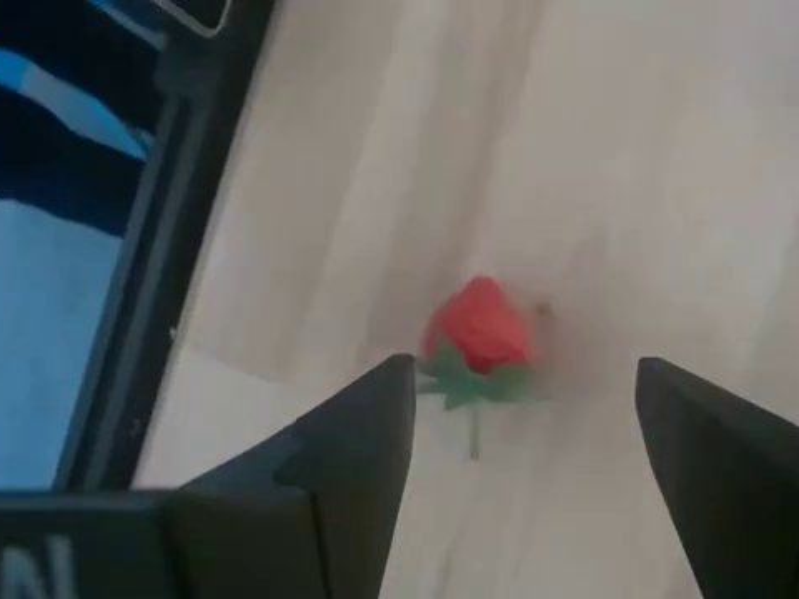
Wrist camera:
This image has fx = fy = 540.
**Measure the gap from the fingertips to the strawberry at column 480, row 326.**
Roughly 6.1 centimetres.

